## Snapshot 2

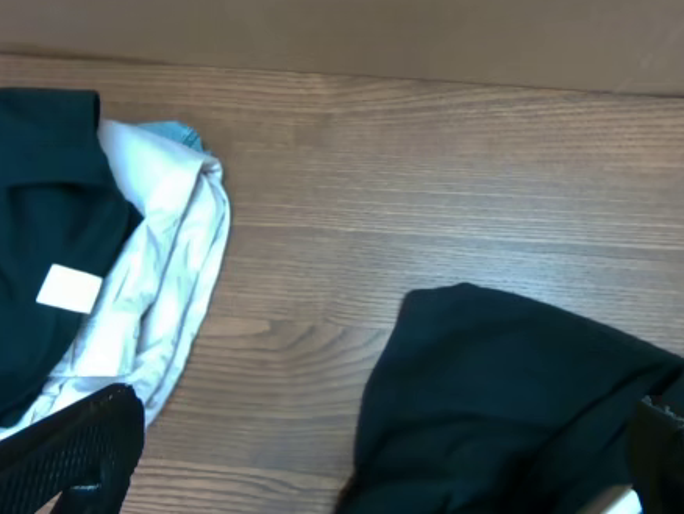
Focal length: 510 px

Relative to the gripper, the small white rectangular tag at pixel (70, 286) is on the left.
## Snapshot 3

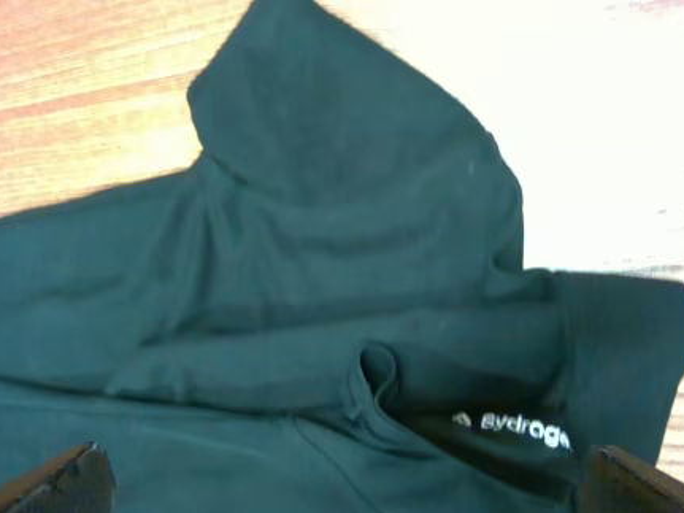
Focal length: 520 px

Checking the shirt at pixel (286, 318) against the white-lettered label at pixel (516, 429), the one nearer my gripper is the white-lettered label.
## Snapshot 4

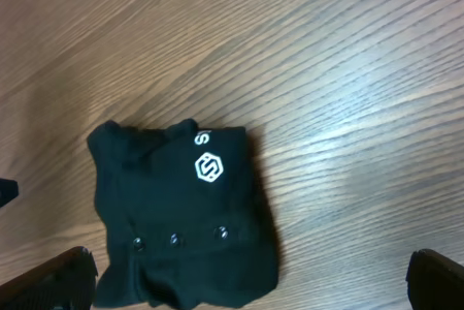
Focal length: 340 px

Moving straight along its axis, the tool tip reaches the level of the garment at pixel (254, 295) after 14.6cm.
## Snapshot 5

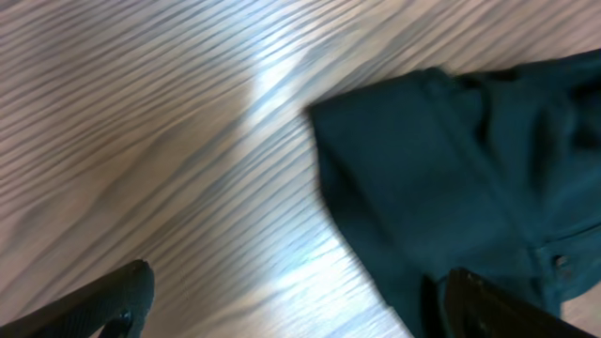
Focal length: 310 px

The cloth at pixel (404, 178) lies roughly 9.5cm from the fingertips.
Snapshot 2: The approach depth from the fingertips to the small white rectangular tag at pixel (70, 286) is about 22.0cm.
